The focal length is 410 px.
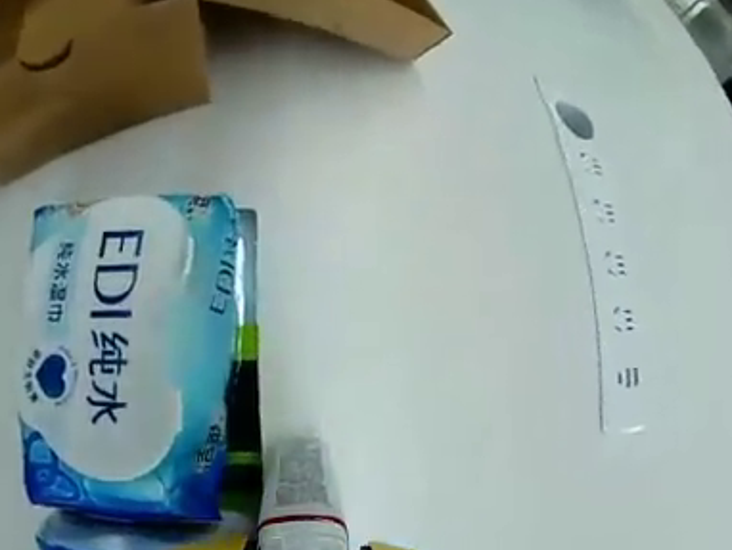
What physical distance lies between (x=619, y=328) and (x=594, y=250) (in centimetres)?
6.0

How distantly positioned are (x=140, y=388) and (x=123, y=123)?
0.174 m

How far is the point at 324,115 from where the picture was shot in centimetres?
24.2

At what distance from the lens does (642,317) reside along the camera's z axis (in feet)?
0.889

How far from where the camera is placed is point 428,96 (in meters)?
0.267

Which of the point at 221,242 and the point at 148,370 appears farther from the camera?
the point at 221,242

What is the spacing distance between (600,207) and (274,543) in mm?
317

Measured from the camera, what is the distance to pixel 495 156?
0.873ft

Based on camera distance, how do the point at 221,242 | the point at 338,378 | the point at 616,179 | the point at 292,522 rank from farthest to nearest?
the point at 616,179
the point at 338,378
the point at 221,242
the point at 292,522

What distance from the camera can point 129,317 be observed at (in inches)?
4.95

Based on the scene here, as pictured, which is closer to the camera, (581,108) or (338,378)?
(338,378)

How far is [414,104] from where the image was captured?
261mm

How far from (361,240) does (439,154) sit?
0.277 feet

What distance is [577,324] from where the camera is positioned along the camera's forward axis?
250 mm

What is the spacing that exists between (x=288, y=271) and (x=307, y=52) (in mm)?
164

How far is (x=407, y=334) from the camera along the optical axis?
21.7cm

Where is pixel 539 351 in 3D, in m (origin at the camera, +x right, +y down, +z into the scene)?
(0.110, 0.043, 0.236)

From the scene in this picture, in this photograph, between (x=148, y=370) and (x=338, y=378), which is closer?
(x=148, y=370)

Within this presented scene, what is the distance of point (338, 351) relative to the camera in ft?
0.676

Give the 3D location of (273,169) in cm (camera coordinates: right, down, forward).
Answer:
(-5.1, -6.2, 22.4)

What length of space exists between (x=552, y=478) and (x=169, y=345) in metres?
0.237

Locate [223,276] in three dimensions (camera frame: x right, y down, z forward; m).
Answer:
(-0.059, 0.000, 0.162)

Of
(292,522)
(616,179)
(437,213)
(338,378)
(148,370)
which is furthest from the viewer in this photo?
(616,179)
